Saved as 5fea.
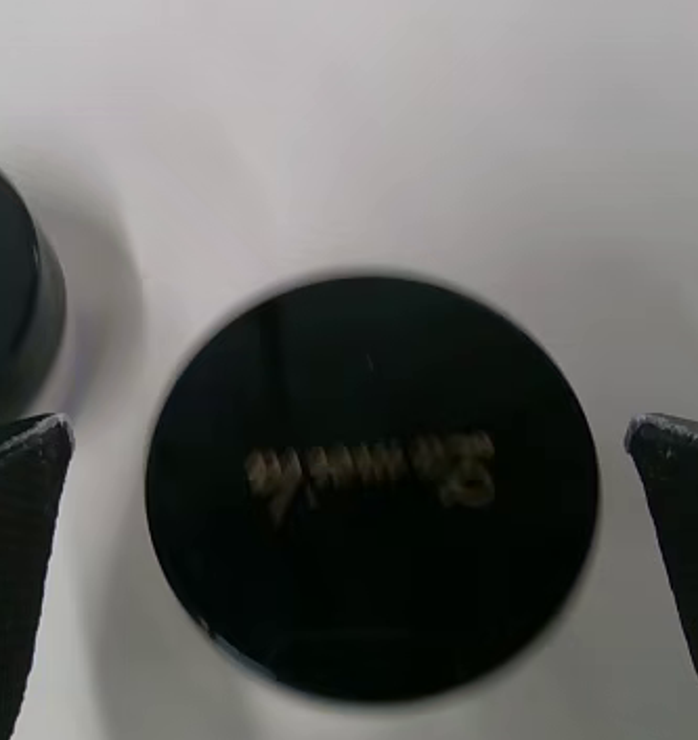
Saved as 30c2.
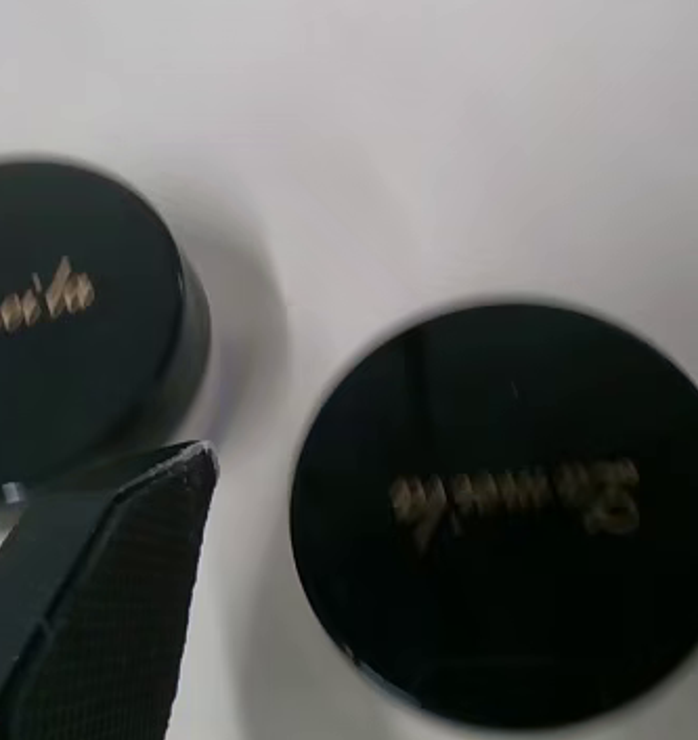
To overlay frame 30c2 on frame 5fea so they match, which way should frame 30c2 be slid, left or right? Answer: Left.
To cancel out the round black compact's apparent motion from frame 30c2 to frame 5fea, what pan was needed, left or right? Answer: Left.
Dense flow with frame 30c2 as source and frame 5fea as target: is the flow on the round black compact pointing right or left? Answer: Left.
